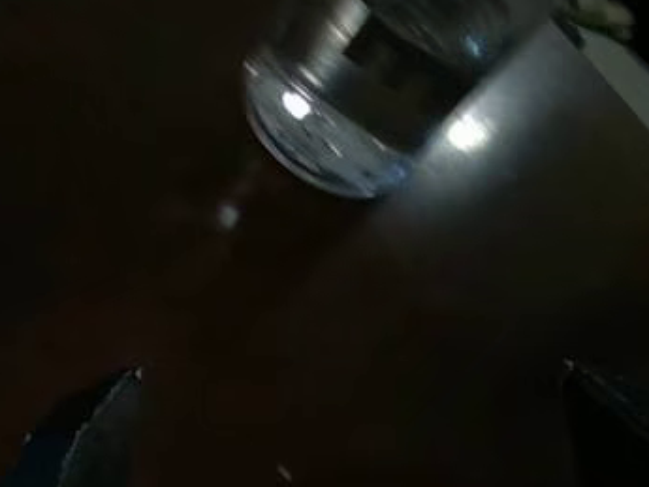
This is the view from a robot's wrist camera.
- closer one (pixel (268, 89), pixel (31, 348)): Pixel (31, 348)
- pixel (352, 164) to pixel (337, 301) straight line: 47 mm
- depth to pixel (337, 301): 233 mm
